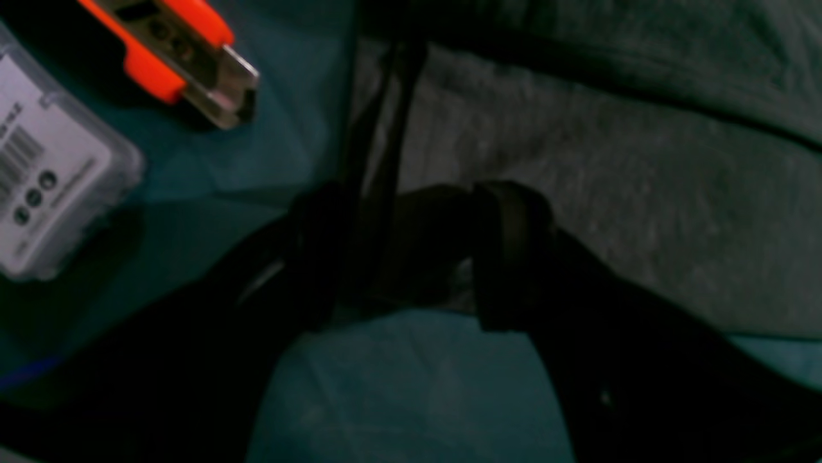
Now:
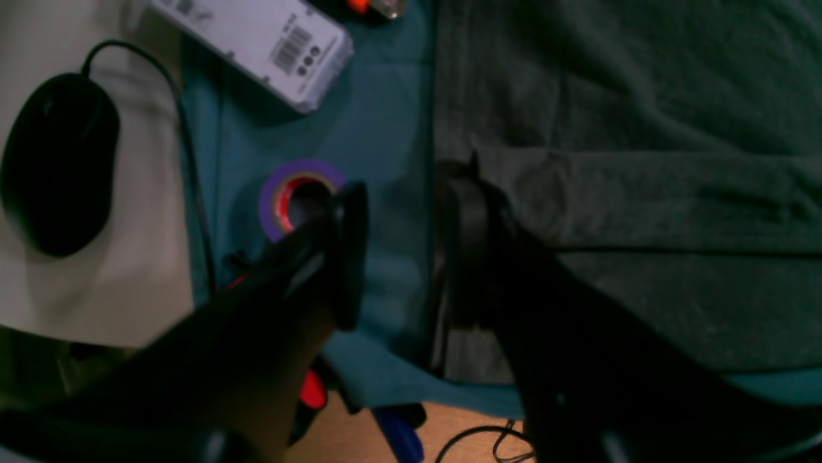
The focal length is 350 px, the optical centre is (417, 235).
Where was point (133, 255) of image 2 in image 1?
out of view
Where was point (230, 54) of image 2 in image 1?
out of view
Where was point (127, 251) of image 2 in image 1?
out of view
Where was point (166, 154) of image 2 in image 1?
out of view
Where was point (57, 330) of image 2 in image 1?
out of view
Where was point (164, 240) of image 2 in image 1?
out of view
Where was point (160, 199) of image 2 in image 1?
out of view
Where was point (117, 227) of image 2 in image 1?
out of view
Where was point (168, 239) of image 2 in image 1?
out of view
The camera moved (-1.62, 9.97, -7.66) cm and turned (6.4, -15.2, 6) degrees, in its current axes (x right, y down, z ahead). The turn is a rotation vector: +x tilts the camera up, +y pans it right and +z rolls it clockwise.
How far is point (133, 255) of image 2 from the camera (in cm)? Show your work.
In image 1: out of view, so can't triangulate
Depth by eye ≈ 21.4 cm
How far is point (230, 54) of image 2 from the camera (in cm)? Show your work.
In image 1: out of view, so can't triangulate
Depth by eye ≈ 18.6 cm
